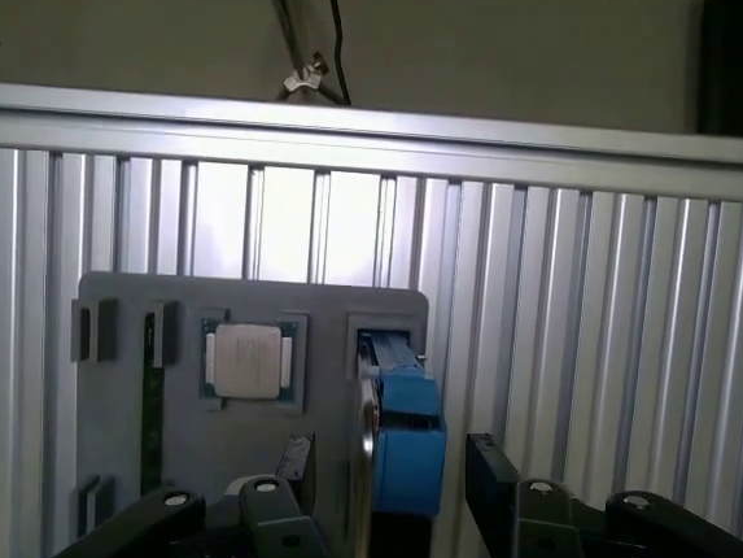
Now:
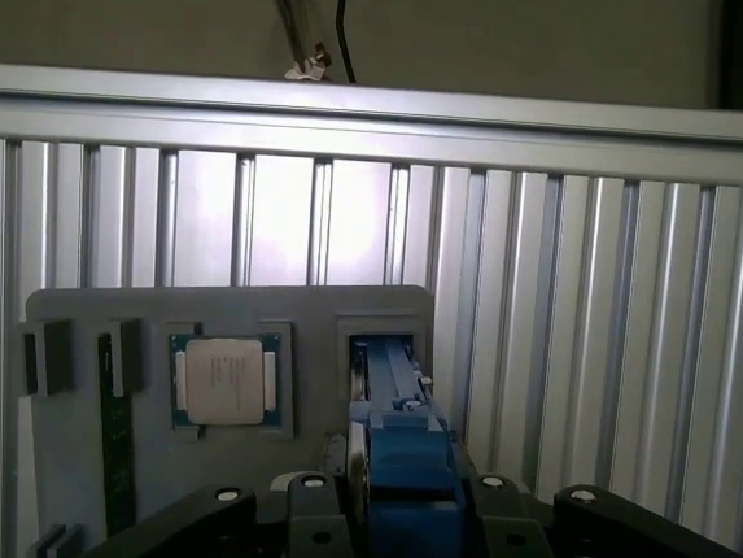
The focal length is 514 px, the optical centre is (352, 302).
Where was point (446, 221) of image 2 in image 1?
[428, 226]
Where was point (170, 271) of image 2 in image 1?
[189, 266]
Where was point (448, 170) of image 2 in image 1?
[430, 181]
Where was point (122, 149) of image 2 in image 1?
[149, 161]
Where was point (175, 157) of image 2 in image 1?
[195, 168]
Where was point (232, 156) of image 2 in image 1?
[244, 167]
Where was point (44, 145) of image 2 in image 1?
[82, 157]
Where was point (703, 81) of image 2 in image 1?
[691, 90]
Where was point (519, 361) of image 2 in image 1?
[489, 348]
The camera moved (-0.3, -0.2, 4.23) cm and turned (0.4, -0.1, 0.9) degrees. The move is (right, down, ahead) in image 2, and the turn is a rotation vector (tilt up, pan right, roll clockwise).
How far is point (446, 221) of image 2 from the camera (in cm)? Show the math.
Match in image 1: (428, 226)
Lens distortion: small
With the camera's turn undone = (428, 226) rotated by (-0.4, 0.1, -0.9) degrees = (428, 228)
Shift in x = 428 − 446 = -18 px
Pixels from centre = 428 − 352 = 76 px
Depth = (focal length × move right − pixels from centre × move ahead) / shift = (514 × (-0.3) − 76 × 4.23) / (-18) = (-154.2 − 321.48) / (-18) = -475.68 / (-18) = 26.4 cm
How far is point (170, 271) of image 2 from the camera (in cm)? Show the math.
Match in image 1: (189, 266)
Lens distortion: small
With the camera's turn undone = (189, 266) rotated by (-0.4, 0.1, -0.9) degrees = (190, 272)
Shift in x = 190 − 170 = 20 px
Pixels from centre = 190 − 352 = -162 px
Depth = (focal length × move right − pixels from centre × move ahead) / shift = (514 × (-0.3) − (-162) × 4.23) / 20 = (-154.2 − (-685.26)) / 20 = 531.06 / 20 = 26.6 cm
